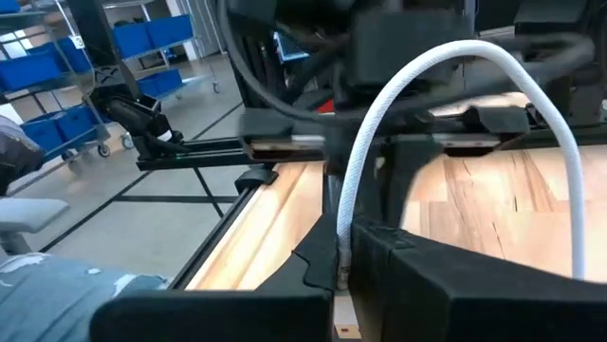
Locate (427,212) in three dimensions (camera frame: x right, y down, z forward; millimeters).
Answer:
(118, 39, 296)

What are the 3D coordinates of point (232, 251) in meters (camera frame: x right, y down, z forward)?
(-0.073, 0.081, 0.313)

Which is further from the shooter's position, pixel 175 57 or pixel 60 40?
pixel 175 57

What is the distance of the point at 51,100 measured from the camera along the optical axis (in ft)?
10.090

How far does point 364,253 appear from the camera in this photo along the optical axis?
0.275 ft

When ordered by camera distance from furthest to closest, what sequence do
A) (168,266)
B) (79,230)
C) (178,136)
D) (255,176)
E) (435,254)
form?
(79,230) > (168,266) > (178,136) > (255,176) > (435,254)

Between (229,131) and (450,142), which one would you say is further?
(229,131)

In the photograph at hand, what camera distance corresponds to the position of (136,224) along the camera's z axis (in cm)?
184.2

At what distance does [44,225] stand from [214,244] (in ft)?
1.733

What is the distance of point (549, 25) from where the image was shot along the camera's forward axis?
0.280m

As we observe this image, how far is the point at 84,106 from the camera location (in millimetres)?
2897

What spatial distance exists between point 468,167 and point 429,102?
0.685 ft

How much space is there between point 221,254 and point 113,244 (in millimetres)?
1747

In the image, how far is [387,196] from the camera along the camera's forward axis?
0.196 metres

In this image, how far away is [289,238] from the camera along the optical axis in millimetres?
310

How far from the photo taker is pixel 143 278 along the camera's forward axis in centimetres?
55.2

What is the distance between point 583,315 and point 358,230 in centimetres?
5.6
